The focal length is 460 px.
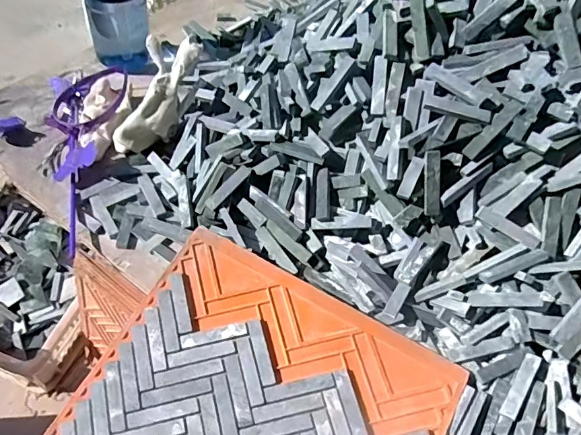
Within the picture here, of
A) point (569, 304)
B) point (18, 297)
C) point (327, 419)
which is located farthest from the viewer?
point (18, 297)

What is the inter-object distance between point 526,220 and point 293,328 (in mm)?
257

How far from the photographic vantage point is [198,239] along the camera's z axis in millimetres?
484

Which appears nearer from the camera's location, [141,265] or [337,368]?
[337,368]

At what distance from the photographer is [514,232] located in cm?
47.1

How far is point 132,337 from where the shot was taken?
0.427 metres

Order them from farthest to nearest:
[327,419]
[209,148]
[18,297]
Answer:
[18,297] → [209,148] → [327,419]

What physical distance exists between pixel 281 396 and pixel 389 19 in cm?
38.4

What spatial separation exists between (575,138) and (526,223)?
0.088 m

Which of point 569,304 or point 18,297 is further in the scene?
point 18,297

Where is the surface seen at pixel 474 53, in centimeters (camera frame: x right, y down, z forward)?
(17.5, -15.6, 47.7)

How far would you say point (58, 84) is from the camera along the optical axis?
61.1 cm

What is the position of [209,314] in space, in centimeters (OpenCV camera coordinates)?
(-8.1, 9.7, 44.9)

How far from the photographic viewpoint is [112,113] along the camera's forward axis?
57.8cm

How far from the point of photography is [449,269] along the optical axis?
483 mm

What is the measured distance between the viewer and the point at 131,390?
40.2cm

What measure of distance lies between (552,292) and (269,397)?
0.287m

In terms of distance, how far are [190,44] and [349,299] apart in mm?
337

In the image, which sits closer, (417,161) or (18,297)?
(417,161)

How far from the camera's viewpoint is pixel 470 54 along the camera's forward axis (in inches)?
18.77

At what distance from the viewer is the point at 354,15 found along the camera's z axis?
1.729ft

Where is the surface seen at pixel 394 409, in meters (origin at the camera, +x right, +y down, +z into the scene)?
(0.093, 0.172, 0.413)

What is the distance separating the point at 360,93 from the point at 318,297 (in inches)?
8.55
